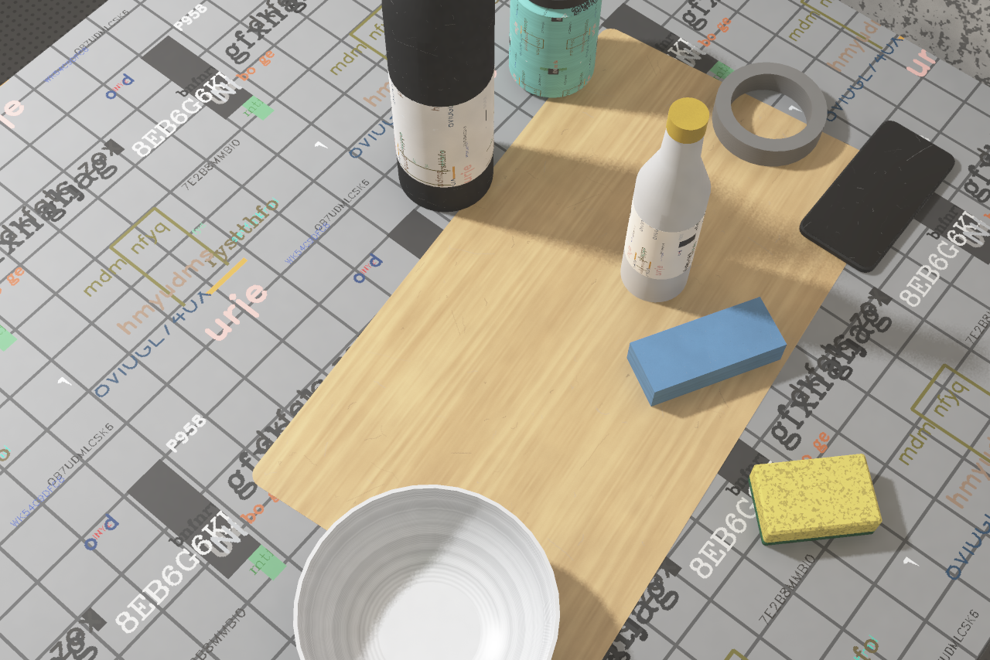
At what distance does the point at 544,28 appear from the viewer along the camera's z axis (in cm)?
119.2

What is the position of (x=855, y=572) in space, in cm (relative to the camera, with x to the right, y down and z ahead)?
(28.6, 19.3, 106.3)

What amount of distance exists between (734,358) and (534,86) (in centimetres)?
33.7

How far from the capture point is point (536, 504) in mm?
1088

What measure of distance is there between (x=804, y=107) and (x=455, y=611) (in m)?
0.587

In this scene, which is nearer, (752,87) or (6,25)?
(752,87)

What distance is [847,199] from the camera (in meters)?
1.221

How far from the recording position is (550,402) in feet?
3.712

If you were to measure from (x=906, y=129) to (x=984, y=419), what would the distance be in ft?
0.971

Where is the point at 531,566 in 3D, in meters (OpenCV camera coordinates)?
(0.028, 0.180, 1.021)

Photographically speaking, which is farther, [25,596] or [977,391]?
[977,391]

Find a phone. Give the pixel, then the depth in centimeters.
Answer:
[876, 196], 122.2 centimeters

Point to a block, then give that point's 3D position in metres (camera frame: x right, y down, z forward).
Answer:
(705,351), at (0.177, 0.018, 1.124)

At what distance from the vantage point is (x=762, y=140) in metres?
1.232

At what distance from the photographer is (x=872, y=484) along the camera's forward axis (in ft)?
3.511

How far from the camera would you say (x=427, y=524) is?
3.447 feet

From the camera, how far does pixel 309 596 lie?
39.49 inches

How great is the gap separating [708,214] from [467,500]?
0.373m
